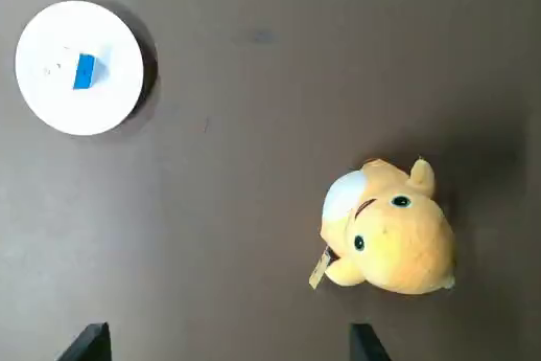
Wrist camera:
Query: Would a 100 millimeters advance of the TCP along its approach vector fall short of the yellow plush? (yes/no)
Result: yes
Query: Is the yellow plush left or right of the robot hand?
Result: Right, as far as I can tell.
